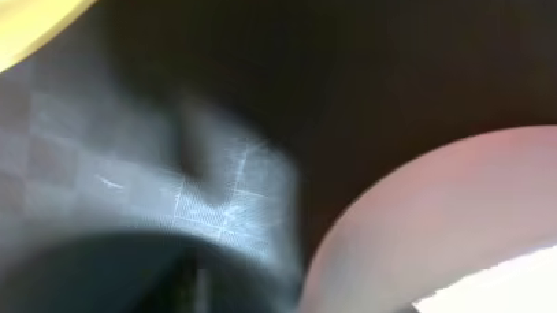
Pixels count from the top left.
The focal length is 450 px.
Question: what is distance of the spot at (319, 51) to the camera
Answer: 94 millimeters.

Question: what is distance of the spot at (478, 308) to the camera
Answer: 114 millimeters.

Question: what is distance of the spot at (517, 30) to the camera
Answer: 92 millimeters.

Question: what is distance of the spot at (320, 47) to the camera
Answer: 94 millimeters.

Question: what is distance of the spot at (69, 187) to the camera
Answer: 112 millimeters.

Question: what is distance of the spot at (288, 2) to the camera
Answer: 89 millimeters.

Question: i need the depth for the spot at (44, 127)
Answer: 104 millimeters.

